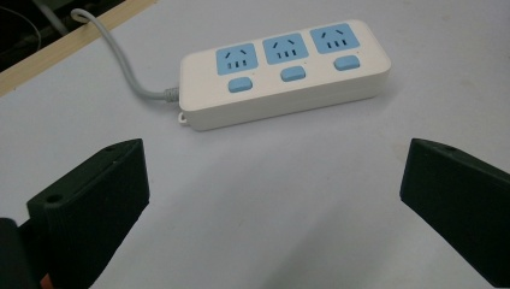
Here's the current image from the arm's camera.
What are the coordinates, in inches, of the blue switch button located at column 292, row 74 in a camera-centered frame with axes x right, y down, z forward?
1.1, -2.1, 7.9
Roughly where is the power strip relative to the camera, in inches? Use x right, y down, z forward for the axes and give x, y, z.
1.9, -2.4, 8.1
